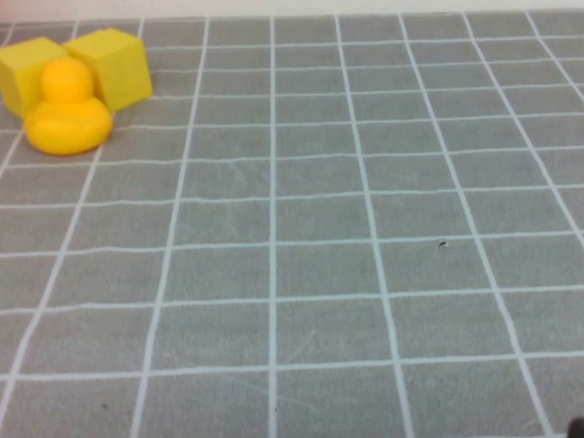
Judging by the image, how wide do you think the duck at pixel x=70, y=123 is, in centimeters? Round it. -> 4 cm wide.
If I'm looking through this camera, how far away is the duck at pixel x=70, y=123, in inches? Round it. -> The depth is 16 in.
